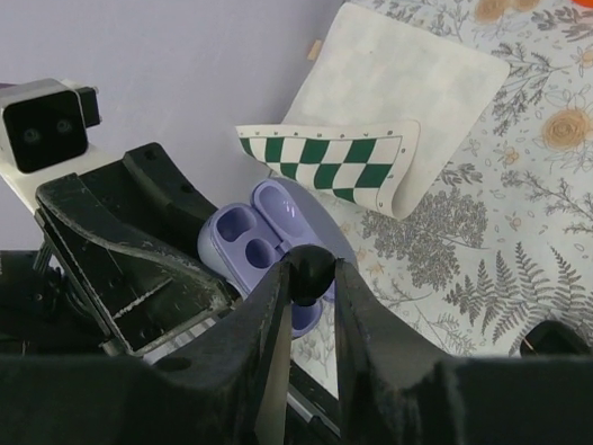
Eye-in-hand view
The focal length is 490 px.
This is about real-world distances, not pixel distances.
The vector from point (x=231, y=53) to point (x=420, y=267) has a length of 43.6 cm.
Straight-line distance, point (x=328, y=53) to point (x=214, y=241): 57.5 cm.
For point (x=420, y=267) versus point (x=231, y=53), closer to the camera is point (x=420, y=267).
The distance between the lens and point (x=328, y=53) is 70.7 cm.
The image puts point (x=306, y=299) at a depth of 14.5 cm.
From the viewpoint of this photo, point (x=75, y=246) is 25.0 cm away.
From the look of it, point (x=438, y=54) is 55.3 cm from the camera.
Point (x=214, y=241) lies at roughly 19.8 cm from the camera.
